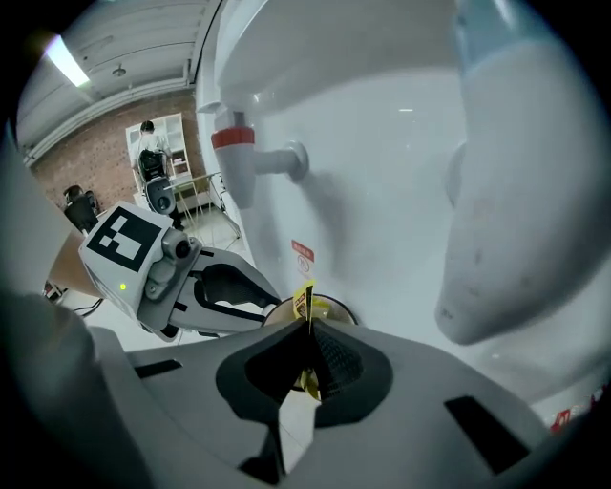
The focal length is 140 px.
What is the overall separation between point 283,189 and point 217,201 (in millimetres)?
2701

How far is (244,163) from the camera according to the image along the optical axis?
0.237 feet

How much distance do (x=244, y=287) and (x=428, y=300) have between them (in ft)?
0.573

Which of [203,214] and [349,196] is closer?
[349,196]

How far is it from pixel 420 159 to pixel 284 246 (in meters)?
0.144

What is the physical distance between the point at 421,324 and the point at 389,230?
6.1 centimetres

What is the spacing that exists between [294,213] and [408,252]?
0.094m

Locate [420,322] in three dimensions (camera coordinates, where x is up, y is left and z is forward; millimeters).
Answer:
(-45, -68, 67)

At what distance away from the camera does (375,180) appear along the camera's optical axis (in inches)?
2.50

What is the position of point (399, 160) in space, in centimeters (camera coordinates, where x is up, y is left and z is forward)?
(3.8, -4.1, 5.2)

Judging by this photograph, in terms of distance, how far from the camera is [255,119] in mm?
113

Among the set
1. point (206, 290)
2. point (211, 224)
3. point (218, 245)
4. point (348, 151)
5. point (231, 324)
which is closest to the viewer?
point (348, 151)

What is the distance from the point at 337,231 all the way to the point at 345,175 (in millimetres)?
37

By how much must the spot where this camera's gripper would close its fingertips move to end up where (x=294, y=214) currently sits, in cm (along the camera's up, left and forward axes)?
(8.2, 0.5, 2.0)

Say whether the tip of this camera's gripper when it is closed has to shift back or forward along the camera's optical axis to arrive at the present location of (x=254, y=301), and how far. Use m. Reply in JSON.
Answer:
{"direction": "forward", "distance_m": 0.058}

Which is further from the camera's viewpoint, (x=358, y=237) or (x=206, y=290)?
(x=206, y=290)

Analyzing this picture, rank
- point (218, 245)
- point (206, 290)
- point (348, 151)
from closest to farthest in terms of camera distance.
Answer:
point (348, 151) < point (206, 290) < point (218, 245)

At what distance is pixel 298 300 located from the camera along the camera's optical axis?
0.116m

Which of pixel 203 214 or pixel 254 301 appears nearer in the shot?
pixel 254 301

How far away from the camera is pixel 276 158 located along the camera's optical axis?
0.088 meters

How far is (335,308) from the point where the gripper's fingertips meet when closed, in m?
0.031

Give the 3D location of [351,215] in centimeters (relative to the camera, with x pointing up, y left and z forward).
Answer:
(1.9, -2.6, 8.3)

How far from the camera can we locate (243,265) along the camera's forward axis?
17.1 centimetres

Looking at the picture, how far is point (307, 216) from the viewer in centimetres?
11.5

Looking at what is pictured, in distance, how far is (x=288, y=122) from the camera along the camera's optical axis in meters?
0.089

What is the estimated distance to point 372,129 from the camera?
0.176 feet

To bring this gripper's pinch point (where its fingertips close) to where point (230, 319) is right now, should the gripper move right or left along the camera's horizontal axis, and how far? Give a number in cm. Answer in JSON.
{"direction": "left", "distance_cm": 6.5}
